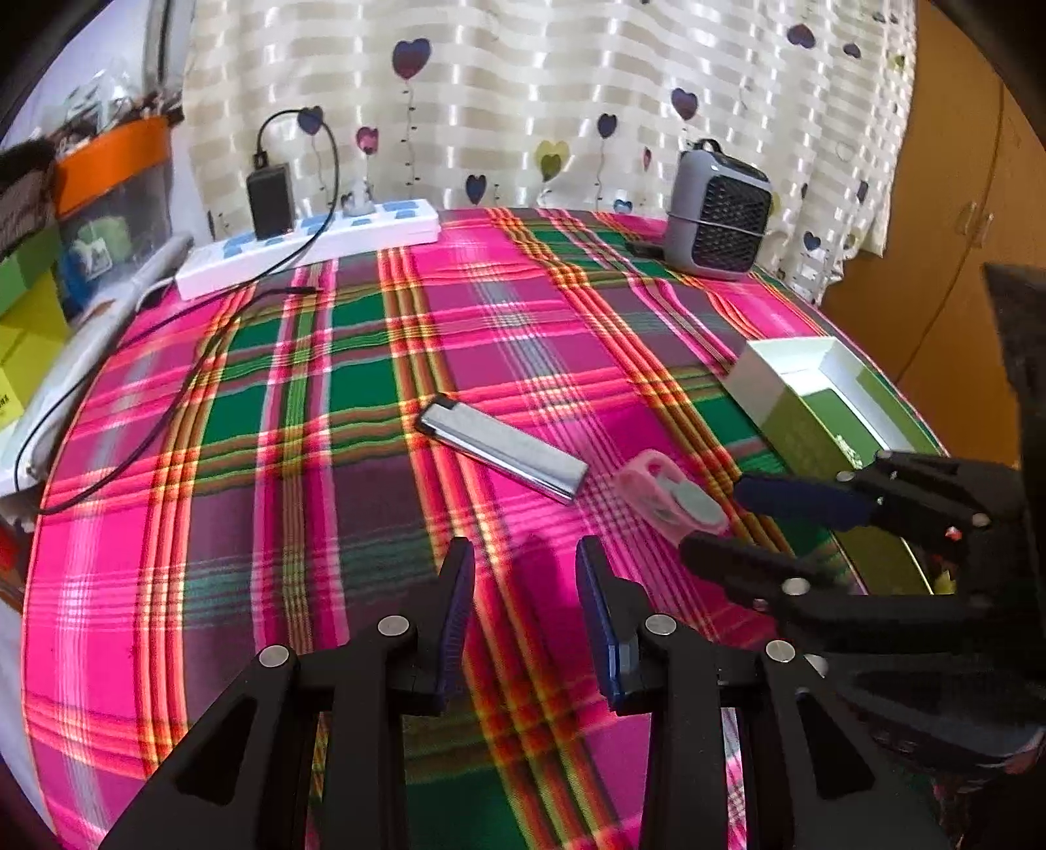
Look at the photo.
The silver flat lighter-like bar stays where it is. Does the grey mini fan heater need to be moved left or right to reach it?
Left.
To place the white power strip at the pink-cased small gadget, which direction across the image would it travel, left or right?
Right.
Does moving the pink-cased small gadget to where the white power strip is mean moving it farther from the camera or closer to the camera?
Farther.
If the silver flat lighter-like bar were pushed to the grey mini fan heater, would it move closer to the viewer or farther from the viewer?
Farther.
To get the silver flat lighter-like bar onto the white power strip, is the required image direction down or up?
Up.
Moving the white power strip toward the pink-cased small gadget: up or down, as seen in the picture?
Down.
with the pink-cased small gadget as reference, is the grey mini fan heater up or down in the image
Up.
